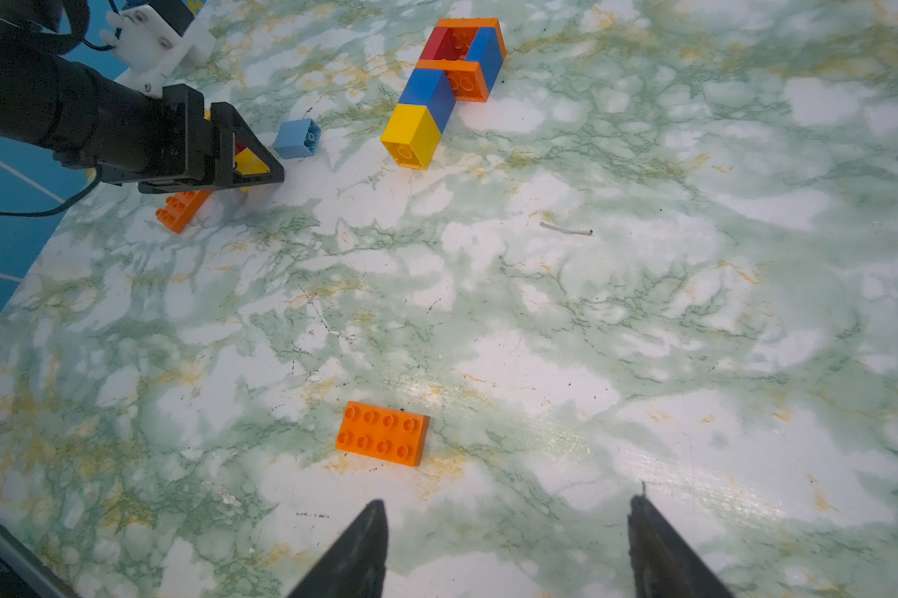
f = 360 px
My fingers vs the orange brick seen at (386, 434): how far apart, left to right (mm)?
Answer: Left by 83 millimetres
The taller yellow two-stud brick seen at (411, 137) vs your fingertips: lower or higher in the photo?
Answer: Higher
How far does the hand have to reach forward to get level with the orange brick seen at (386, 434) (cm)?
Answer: About 12.5 centimetres
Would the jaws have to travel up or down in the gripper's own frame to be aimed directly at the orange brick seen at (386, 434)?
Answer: Down
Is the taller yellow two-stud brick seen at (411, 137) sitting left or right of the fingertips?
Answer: Left
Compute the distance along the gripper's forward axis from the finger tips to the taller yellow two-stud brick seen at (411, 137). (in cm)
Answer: About 27.3 centimetres
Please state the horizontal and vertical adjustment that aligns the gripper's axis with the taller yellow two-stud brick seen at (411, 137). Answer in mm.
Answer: Left by 80 millimetres, then up by 78 millimetres
